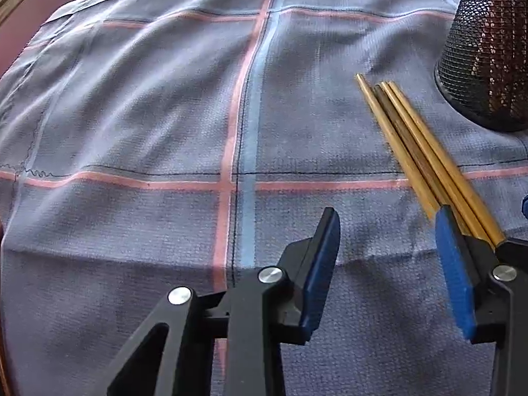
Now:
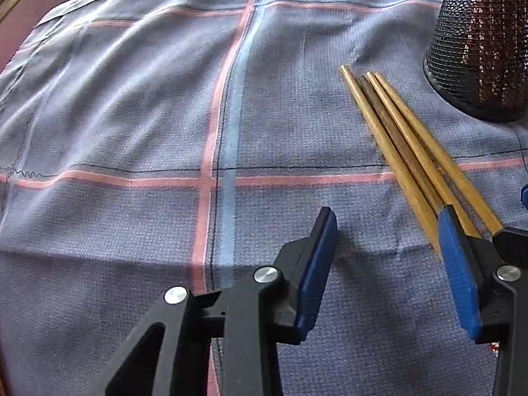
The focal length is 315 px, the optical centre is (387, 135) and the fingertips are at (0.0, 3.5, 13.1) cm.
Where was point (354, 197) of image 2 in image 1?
[371, 202]
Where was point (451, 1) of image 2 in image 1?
[464, 15]
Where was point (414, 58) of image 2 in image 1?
[425, 68]
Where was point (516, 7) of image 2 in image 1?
[525, 21]
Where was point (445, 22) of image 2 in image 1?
[457, 34]
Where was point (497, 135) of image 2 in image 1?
[505, 145]
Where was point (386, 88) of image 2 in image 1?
[400, 97]
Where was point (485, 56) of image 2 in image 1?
[496, 69]
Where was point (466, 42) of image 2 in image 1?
[477, 54]
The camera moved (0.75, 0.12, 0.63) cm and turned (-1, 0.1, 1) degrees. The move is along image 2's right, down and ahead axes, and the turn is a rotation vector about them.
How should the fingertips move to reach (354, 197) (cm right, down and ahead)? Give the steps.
Match in image 1: (371, 202)
Lens distortion: small
With the camera's turn undone = (371, 202) rotated by (1, -0.1, -1) degrees = (372, 197)
Disparity in x = 372 - 354 = 18 px
Pixels from centre = 372 - 387 = -15 px
Depth = (focal length * move right - pixels from centre * move ahead) / disparity = (315 * 0.75 - (-15) * 0.63) / 18 = (236.25 - (-9.45)) / 18 = 245.7 / 18 = 13.6 cm
Right of the camera = (x - centre x) * depth / focal length = (354 - 387) * 13.6 / 315 = -1.4 cm
Down from the camera = (y - centre y) * depth / focal length = (197 - 135) * 13.6 / 315 = 2.7 cm
Offset = (right, down, depth) - fingertips = (-1.4, 2.7, 13.6) - (0.0, 3.5, 13.1) = (-1.4, -0.8, 0.5) cm
Is that point where the fingertips would close? maybe
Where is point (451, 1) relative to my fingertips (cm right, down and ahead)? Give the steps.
Match in image 1: (464, 15)
Lens distortion: too large to triangulate
Depth by eye ≈ 15.7 cm
Right of the camera ≈ 3.5 cm
Down from the camera ≈ -7.2 cm
Offset = (right, down, depth) - fingertips = (3.5, -7.2, 15.7) - (0.0, 3.5, 13.1) = (3.5, -10.7, 2.6) cm
Is that point where the fingertips would close? no
